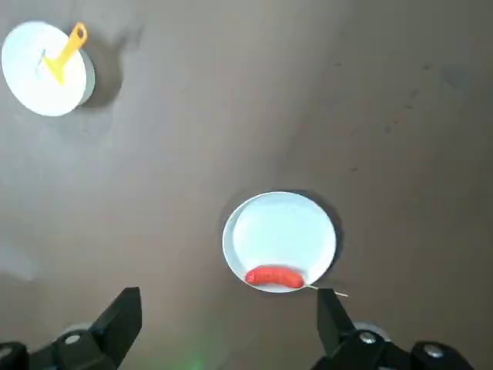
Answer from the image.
Which way must the bowl located at 38,78 move to be centred horizontally in the photo, right or left?
[1] right
[2] left
[1]
Which side is the plate located at 280,230 on compared to the bowl located at 38,78 in the image, right or left?
[1] right
[2] left
[1]
If the robot picked up the sausage, would it need to carry it left or right to reach the bowl located at 38,78?
[1] right
[2] left
[2]
quick one: in the image, would the bowl located at 38,78 go down or up to get to the plate located at 280,230?
[1] up
[2] down
[2]
Would the gripper, opening to 0.015 m, be wide enough for the sausage?
[1] No
[2] Yes
[1]
